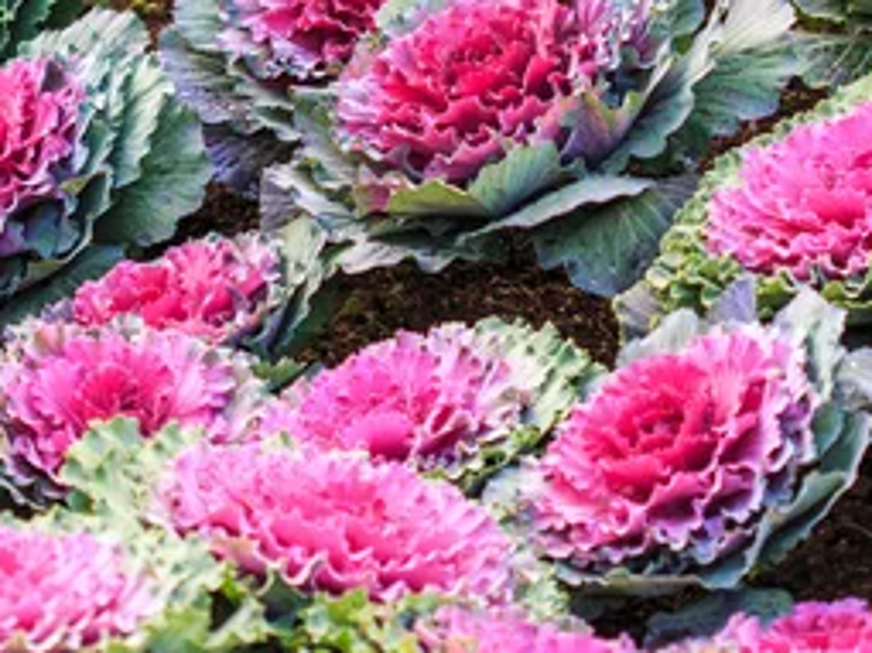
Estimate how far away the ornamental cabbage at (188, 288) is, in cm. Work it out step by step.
Opposite edges: (47, 315), (329, 267)
Real span ≈ 27.7 cm
Apparent span = sqrt((329 - 47)^2 + (315 - 267)^2) = 286 px
Focal length ≈ 2950 px
Distance from the camera = focal length * real span / apparent span = 2950 * 27.7 / 286 = 285.7 cm
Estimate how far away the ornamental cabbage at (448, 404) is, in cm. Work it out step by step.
Opposite edges: (261, 431), (595, 366)
Real span ≈ 29.8 cm
Apparent span = sqrt((595 - 261)^2 + (431 - 366)^2) = 340 px
Distance from the camera = focal length * real span / apparent span = 2950 * 29.8 / 340 = 258.6 cm
